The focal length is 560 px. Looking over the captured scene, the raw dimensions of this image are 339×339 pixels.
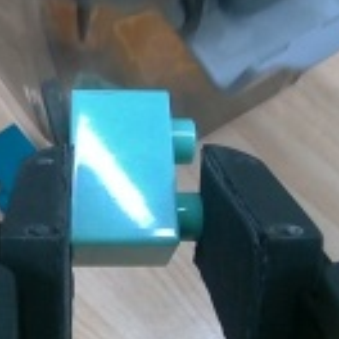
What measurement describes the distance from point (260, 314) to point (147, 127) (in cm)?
3.7

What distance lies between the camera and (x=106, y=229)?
8.9cm

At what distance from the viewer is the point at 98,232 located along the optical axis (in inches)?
3.48

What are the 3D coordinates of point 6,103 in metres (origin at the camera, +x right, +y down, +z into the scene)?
(-0.072, -0.029, 0.238)

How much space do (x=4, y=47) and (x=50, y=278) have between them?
0.184 m

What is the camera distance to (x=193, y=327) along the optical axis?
7.89 inches

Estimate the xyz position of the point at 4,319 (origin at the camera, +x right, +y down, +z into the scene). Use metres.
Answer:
(-0.018, 0.017, 0.060)

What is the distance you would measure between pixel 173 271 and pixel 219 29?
105 mm

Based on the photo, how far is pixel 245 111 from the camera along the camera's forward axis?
0.802ft

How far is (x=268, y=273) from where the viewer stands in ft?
0.246

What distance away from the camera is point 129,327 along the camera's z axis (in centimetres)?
19.8

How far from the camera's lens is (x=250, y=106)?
0.241 m

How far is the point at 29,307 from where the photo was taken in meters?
0.072

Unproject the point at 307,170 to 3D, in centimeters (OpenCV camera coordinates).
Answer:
(5.4, 0.0, 23.5)

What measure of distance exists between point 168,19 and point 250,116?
12.9 cm

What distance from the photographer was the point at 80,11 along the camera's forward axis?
11.4cm
